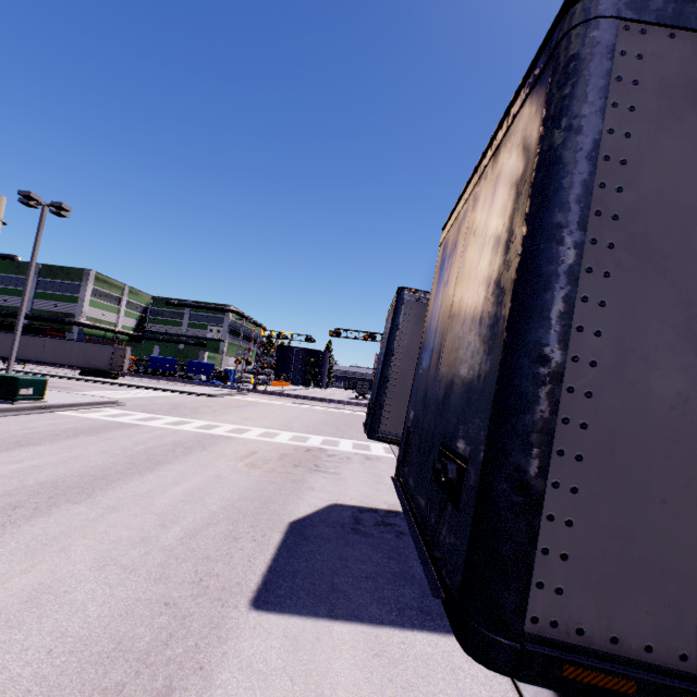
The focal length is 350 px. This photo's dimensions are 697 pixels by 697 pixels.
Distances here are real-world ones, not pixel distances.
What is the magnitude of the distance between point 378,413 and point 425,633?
311 cm

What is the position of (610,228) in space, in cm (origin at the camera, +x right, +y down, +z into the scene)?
(105, -48, 139)

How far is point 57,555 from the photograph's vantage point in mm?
4613

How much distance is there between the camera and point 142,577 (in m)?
4.38

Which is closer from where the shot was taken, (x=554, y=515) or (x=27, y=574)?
(x=554, y=515)

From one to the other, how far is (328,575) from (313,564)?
34 centimetres

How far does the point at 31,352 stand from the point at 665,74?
49043 mm

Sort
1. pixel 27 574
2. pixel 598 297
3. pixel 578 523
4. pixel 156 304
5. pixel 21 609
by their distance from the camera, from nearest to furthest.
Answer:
pixel 578 523, pixel 598 297, pixel 21 609, pixel 27 574, pixel 156 304

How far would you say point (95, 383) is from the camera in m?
30.6

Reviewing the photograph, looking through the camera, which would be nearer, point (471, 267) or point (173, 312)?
point (471, 267)

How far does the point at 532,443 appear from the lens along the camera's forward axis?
4.33ft

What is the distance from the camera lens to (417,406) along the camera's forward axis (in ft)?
10.7

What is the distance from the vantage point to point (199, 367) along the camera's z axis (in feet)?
167

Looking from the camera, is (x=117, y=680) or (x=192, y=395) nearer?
(x=117, y=680)

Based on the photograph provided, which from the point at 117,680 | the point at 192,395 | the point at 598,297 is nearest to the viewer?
the point at 598,297

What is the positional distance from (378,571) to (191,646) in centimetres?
273

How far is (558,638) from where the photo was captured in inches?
49.0

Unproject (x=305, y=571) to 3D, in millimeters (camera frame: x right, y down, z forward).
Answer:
(-615, 3183, 4980)

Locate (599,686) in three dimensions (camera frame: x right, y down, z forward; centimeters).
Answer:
(86, 116, 120)

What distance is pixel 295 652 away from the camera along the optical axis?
3.48 m

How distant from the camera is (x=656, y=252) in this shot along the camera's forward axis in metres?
1.38

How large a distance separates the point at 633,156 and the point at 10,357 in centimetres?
2458

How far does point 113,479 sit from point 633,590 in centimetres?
916
